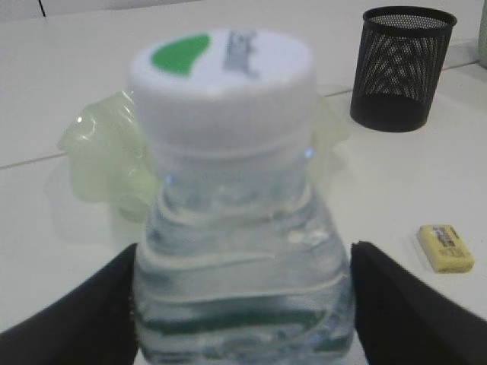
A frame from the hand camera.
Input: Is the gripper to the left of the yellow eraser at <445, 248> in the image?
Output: Yes
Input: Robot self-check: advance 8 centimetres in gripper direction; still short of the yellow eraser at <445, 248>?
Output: Yes
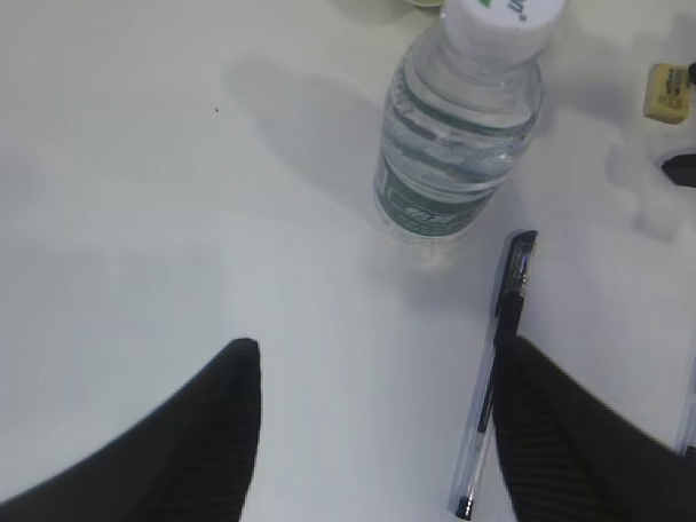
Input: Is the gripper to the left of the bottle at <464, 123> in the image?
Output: Yes
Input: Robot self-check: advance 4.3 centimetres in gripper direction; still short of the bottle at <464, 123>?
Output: Yes
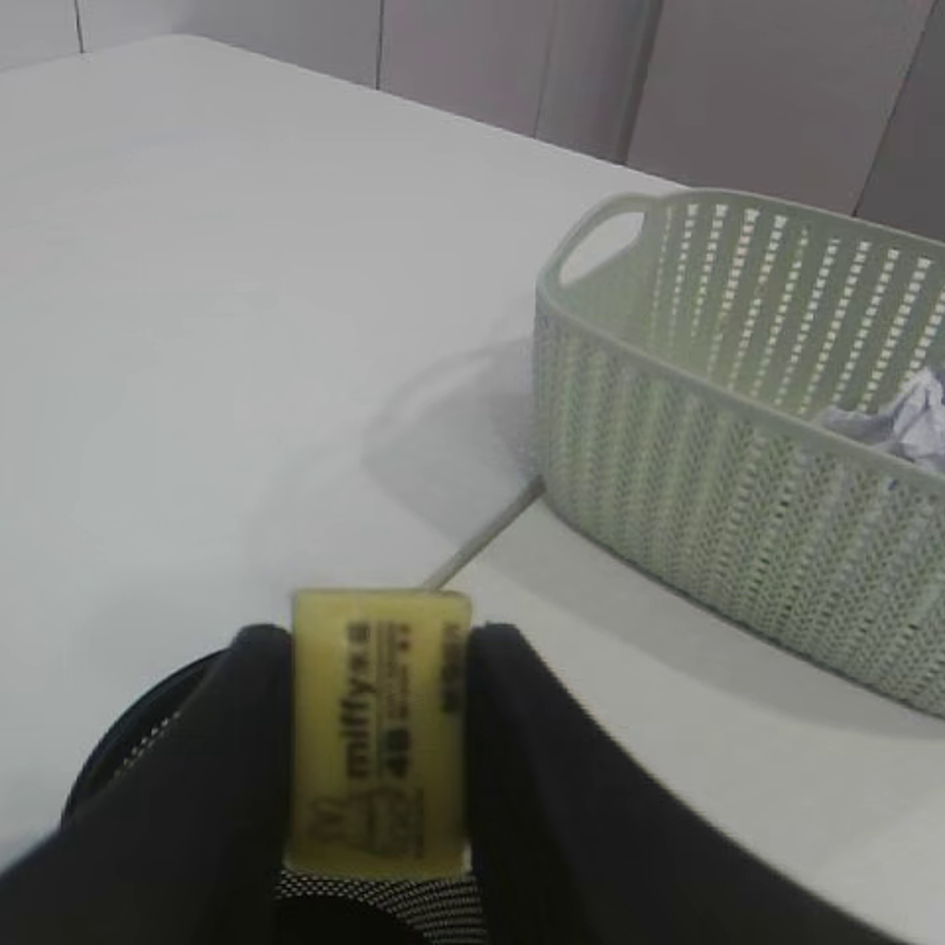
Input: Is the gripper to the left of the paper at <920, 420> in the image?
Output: Yes
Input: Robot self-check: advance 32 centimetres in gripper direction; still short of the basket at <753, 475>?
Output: No
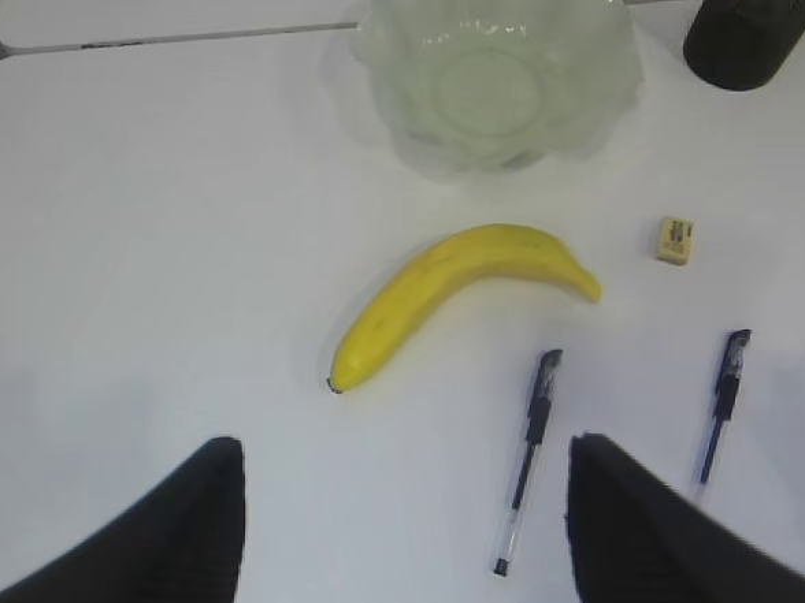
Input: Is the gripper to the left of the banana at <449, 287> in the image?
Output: Yes
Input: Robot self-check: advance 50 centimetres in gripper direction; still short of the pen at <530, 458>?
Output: No
